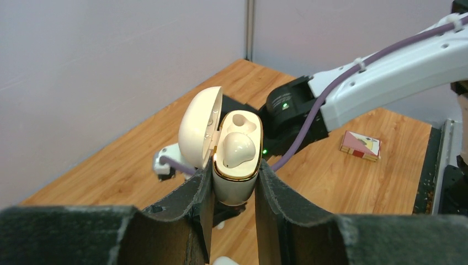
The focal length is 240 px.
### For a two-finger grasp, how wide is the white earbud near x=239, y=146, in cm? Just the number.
1.4

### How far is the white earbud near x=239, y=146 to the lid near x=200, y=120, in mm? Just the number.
21

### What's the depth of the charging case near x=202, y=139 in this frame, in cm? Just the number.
9.9

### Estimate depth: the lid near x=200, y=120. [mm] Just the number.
103

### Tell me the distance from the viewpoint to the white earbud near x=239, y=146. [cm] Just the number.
10.7

